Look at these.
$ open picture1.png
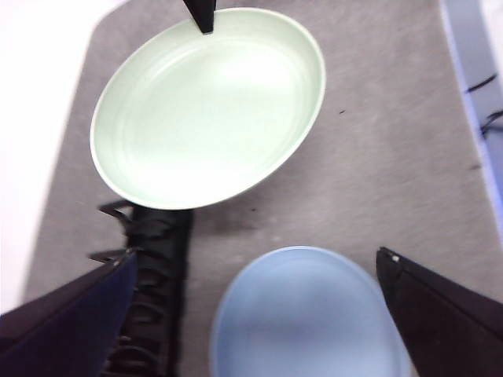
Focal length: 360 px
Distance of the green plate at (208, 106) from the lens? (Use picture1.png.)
~12.9 inches.
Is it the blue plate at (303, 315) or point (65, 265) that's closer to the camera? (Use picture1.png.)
The blue plate at (303, 315).
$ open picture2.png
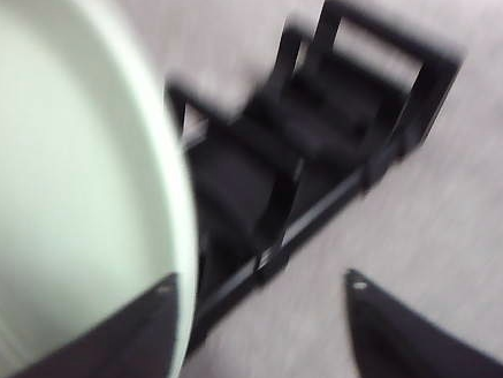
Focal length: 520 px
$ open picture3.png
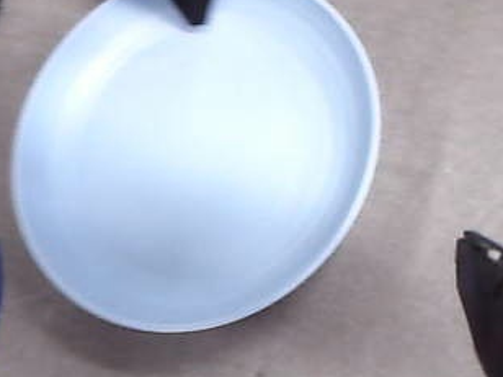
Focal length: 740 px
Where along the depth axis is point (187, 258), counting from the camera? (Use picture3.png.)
~15.3 inches.
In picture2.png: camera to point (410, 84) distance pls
~16.5 inches.
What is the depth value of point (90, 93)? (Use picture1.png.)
~32.2 inches.
